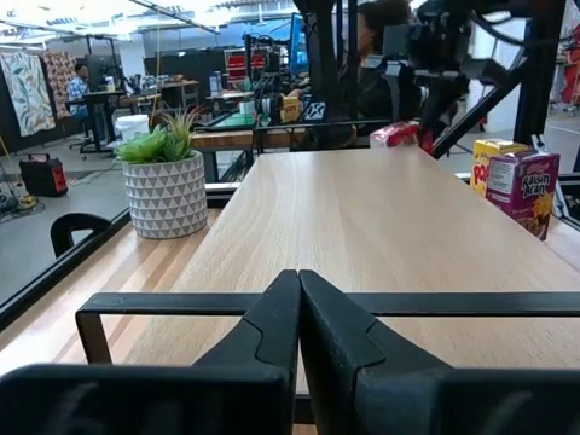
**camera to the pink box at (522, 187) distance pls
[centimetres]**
approximately 52.0 centimeters

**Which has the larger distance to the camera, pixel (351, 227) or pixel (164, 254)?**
pixel (164, 254)

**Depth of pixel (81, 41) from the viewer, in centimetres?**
approximately 466.8 centimeters

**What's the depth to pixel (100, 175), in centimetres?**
approximately 511.3 centimeters

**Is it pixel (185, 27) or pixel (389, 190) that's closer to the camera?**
pixel (389, 190)

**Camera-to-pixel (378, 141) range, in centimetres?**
approximately 54.0 centimeters

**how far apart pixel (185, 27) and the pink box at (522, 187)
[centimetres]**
approximately 493.2 centimeters

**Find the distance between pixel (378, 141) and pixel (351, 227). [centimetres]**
approximately 31.4 centimeters

